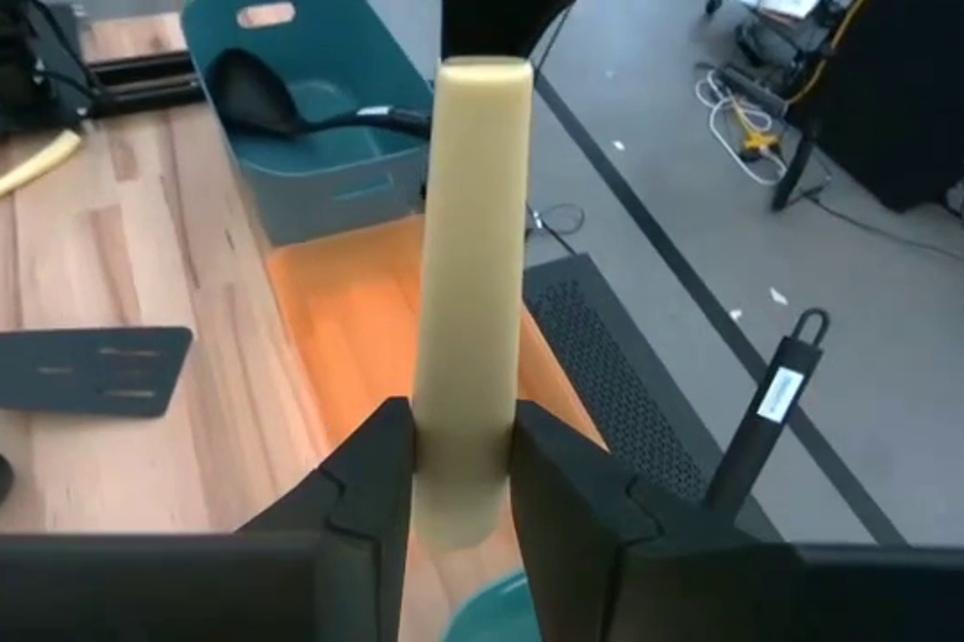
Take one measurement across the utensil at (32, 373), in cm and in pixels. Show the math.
Real span ≈ 6.4 cm
Edges: (31, 331), (33, 410)
Span in the image = √((33 - 31)² + (410 - 331)²) = 79 px
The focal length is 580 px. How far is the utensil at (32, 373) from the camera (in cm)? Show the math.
Distance = focal length · real span / span in the image = 580 · 6.4 / 79 = 47.0 cm
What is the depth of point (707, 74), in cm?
228.8
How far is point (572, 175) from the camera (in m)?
1.90
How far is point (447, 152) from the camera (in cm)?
8.3
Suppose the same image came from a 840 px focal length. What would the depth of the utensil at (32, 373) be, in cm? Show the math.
Distance = focal length · real span / span in the image = 840 · 6.4 / 79 = 68.1 cm
